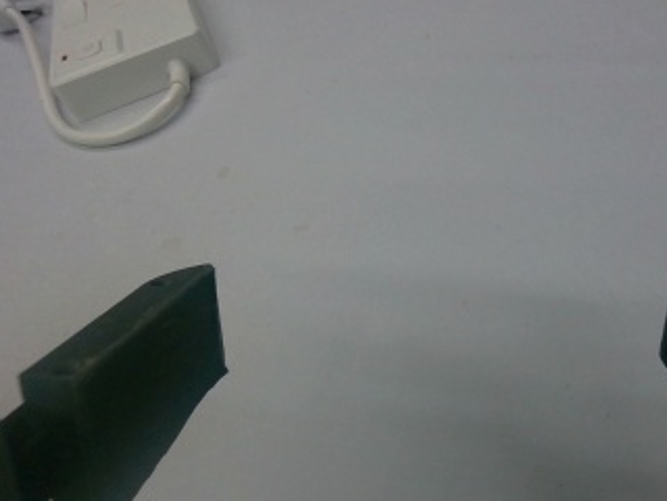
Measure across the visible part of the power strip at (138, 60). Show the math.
True span ≈ 9.3 cm
Edges: (51, 60), (217, 60)
Apparent span = 217 - 51 = 166 px
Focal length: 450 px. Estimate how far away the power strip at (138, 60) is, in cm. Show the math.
Distance from the camera = focal length · true span / apparent span = 450 · 9.3 / 166 = 25.2 cm
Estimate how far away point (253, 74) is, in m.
0.26
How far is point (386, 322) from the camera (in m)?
0.16
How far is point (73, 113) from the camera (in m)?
0.26
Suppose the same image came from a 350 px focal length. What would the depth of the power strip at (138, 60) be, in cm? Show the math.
Distance from the camera = focal length · true span / apparent span = 350 · 9.3 / 166 = 19.6 cm
